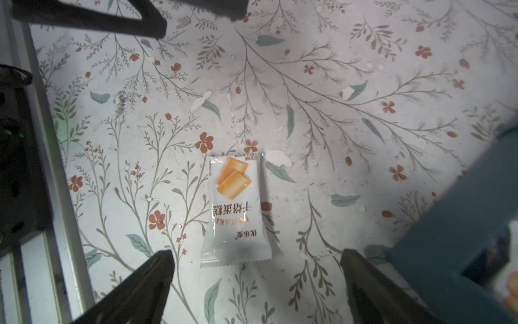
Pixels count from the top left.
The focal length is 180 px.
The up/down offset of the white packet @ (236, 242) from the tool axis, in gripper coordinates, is 3.0 centimeters down.
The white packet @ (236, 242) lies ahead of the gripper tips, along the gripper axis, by 3.7 centimeters.
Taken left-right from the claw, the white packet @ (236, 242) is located 1.7 centimeters to the left.
